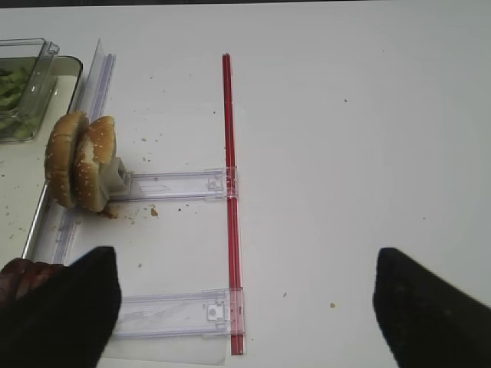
What's the straight-line gap from fingertip to the red strip at pixel <229, 192> in metres? Answer: From the end effector fingertips to the red strip at pixel <229, 192> it is 0.281 meters.
